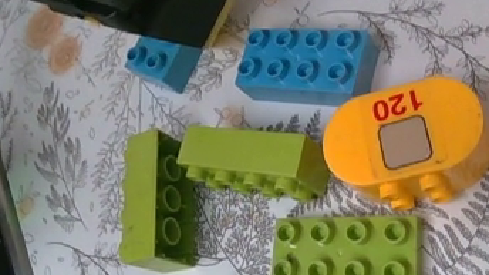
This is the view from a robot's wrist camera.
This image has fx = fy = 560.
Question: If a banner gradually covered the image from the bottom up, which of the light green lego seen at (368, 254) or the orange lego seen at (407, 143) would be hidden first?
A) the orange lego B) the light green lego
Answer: B) the light green lego

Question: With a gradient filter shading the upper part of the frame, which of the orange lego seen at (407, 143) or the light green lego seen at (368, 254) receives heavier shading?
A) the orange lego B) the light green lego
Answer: A) the orange lego

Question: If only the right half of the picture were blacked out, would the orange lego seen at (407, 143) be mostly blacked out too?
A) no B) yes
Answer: B) yes

